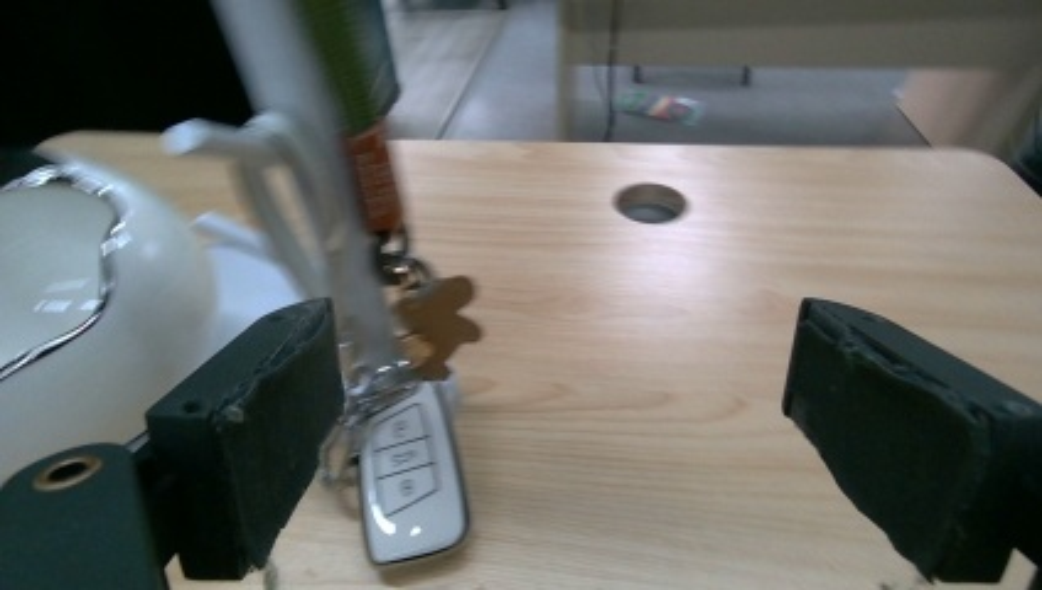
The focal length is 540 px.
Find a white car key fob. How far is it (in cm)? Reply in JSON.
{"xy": [411, 485], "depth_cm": 19.9}
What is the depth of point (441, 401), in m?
0.218
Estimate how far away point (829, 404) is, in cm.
8.1
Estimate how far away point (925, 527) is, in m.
0.065
